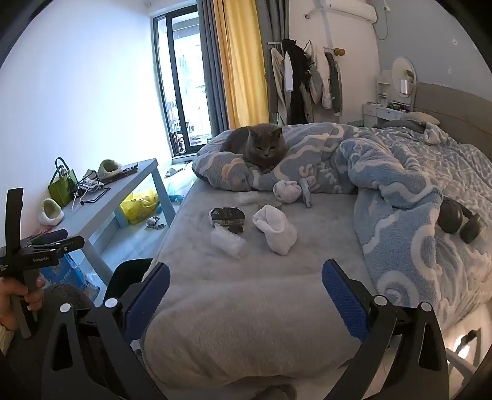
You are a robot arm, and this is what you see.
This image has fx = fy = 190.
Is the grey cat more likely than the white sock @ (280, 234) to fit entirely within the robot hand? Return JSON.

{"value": "no"}

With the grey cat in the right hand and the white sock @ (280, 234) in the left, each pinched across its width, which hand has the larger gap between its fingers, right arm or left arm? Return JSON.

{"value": "right arm"}

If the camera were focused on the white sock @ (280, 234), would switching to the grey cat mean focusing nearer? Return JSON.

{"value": "no"}

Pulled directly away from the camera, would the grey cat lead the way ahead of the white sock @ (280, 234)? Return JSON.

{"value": "yes"}

